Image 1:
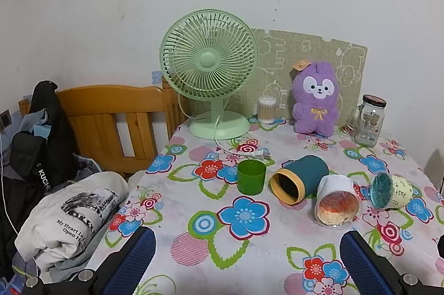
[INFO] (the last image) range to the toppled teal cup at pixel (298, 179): 14 inches
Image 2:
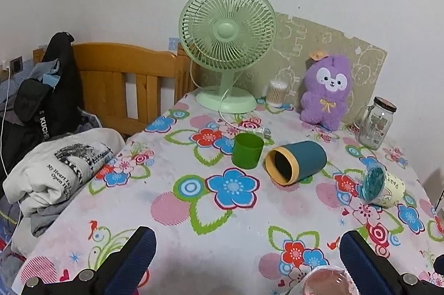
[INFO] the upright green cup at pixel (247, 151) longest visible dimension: 3 inches
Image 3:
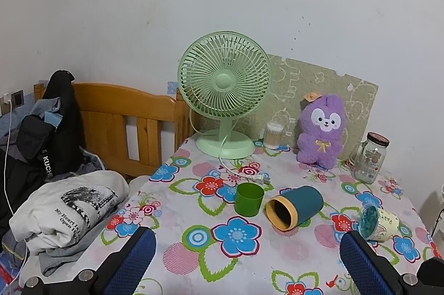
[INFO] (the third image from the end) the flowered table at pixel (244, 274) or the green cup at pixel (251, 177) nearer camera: the flowered table
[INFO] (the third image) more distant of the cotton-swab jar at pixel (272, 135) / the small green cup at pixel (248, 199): the cotton-swab jar
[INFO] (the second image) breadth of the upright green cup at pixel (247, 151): 2 inches
